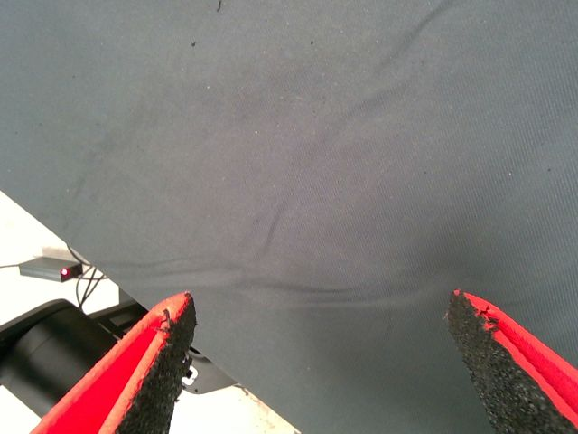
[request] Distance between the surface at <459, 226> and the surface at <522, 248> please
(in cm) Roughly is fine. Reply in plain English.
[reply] It comes to 3 cm.
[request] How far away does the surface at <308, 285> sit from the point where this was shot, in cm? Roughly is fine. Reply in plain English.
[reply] I'd estimate 19 cm.
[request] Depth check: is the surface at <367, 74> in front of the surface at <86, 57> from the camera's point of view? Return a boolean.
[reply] True
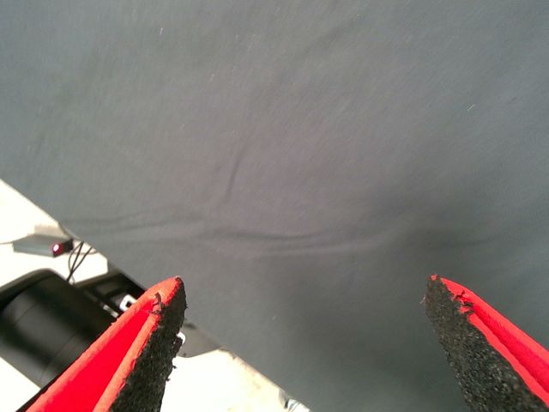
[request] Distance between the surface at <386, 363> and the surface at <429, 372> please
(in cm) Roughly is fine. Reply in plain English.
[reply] It comes to 2 cm.
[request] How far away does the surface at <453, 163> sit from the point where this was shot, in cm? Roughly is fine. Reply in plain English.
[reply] I'd estimate 15 cm.
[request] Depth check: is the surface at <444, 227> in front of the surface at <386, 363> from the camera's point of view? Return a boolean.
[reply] True
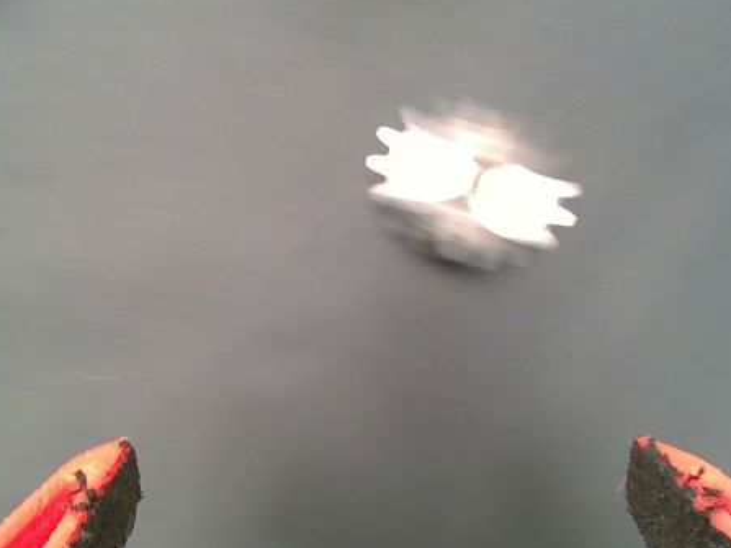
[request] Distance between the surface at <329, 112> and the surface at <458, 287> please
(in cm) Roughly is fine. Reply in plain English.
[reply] It comes to 6 cm.
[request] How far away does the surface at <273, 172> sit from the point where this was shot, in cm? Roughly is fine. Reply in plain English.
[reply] I'd estimate 19 cm.
